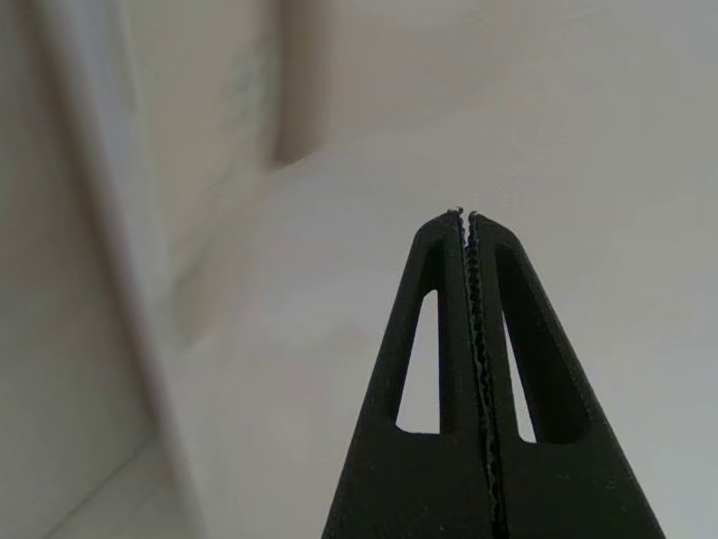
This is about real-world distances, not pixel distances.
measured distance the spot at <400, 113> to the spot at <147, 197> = 14.9 cm
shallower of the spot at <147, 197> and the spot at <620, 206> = The spot at <620, 206>
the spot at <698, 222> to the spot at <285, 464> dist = 32.6 cm
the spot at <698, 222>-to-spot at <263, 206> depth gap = 10.1 cm
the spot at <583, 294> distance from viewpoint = 21.5 cm
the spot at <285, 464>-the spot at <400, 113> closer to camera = The spot at <400, 113>
